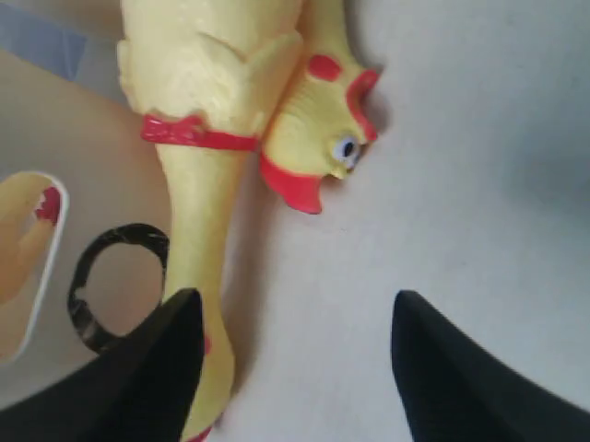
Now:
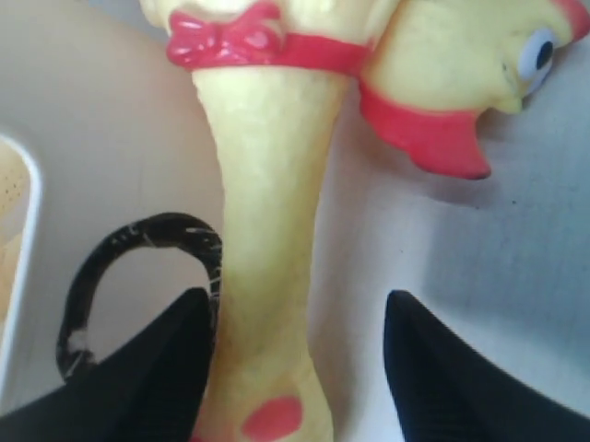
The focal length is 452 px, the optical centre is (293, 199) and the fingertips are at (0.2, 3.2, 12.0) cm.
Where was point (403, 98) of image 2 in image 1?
[280, 164]
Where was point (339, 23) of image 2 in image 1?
[234, 127]
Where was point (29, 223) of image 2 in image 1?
[61, 220]
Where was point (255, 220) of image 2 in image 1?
[189, 229]
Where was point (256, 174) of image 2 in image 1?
[190, 203]
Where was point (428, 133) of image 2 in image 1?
[292, 186]
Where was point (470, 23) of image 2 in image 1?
[311, 128]
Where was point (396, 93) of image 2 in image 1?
[277, 160]
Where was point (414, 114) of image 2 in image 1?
[286, 174]
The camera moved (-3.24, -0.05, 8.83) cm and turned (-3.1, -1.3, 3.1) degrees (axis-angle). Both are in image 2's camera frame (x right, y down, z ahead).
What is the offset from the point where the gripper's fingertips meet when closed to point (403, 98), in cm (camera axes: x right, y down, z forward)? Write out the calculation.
In image 1: (280, 164)
Lens distortion: small
Corrected for the turn = (280, 164) rotated by (3.1, 1.3, -3.1) degrees = (288, 140)
Parallax in x = 288 - 403 = -115 px
Pixels from centre = 288 - 293 = -5 px
Depth = (focal length * move right - pixels from centre * move ahead) / parallax = (452 * (-3.24) - (-5) * 8.83) / (-115) = (-1464.48 - (-44.15)) / (-115) = -1420.33 / (-115) = 12.4 cm
Right of the camera = (x - centre x) * depth / focal length = (403 - 293) * 12.4 / 452 = 3.0 cm
Down from the camera = (y - centre y) * depth / focal length = (98 - 199) * 12.4 / 452 = -2.8 cm
From the fingertips = (right, down, depth) - fingertips = (3.0, -2.8, 12.4) - (0.2, 3.2, 12.0) = (2.8, -6.0, 0.4) cm
Between the fingers? no
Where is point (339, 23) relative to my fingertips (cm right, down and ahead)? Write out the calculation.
In image 1: (234, 127)
Lens distortion: small
Corrected for the turn = (234, 127) rotated by (3.1, 1.3, -3.1) degrees = (239, 105)
Parallax in x = 239 - 339 = -100 px
Pixels from centre = 239 - 293 = -54 px
Depth = (focal length * move right - pixels from centre * move ahead) / parallax = (452 * (-3.24) - (-54) * 8.83) / (-100) = (-1464.48 - (-476.82)) / (-100) = -987.66 / (-100) = 9.9 cm
Right of the camera = (x - centre x) * depth / focal length = (339 - 293) * 9.9 / 452 = 1.0 cm
Down from the camera = (y - centre y) * depth / focal length = (23 - 199) * 9.9 / 452 = -3.9 cm
From the fingertips = (right, down, depth) - fingertips = (1.0, -3.9, 9.9) - (0.2, 3.2, 12.0) = (0.8, -7.1, -2.1) cm
Between the fingers? no
